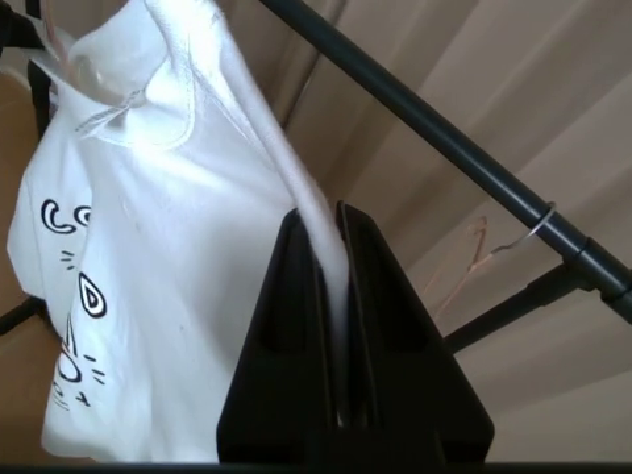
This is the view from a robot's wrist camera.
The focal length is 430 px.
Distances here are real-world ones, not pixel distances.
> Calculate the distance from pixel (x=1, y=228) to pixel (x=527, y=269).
1412 mm
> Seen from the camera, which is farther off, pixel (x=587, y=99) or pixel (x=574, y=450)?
Pixel (x=574, y=450)
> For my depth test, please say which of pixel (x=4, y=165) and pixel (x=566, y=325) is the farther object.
Pixel (x=4, y=165)
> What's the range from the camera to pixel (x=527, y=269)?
790 mm
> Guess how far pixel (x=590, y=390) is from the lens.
849 mm
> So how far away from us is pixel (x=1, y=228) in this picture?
1228 mm
